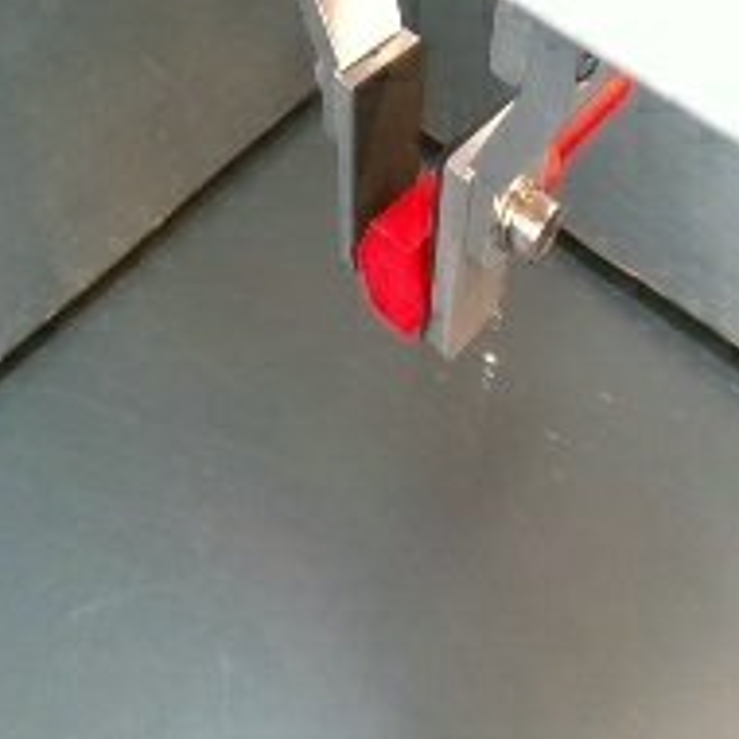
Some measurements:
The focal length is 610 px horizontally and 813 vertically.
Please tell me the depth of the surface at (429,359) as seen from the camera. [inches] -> 9.2 in
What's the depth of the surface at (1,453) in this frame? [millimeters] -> 220 mm
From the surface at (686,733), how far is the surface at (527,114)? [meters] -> 0.144 m
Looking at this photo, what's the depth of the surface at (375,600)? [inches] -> 7.5 in
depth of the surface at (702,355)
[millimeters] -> 232 mm
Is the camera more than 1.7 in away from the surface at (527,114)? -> Yes
